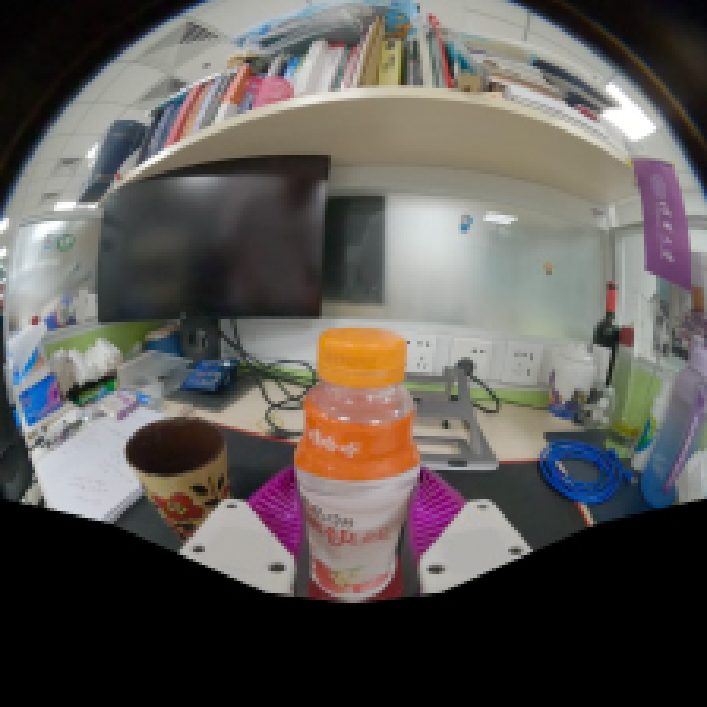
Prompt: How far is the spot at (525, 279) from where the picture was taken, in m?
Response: ~0.479 m

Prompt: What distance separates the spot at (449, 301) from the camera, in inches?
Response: ~20.6 in

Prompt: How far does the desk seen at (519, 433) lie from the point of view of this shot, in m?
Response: ~0.390 m

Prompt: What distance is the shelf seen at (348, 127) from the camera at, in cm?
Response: ~32.1 cm

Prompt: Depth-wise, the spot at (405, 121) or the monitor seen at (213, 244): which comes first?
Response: the spot at (405, 121)

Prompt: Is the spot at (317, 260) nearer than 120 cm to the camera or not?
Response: yep

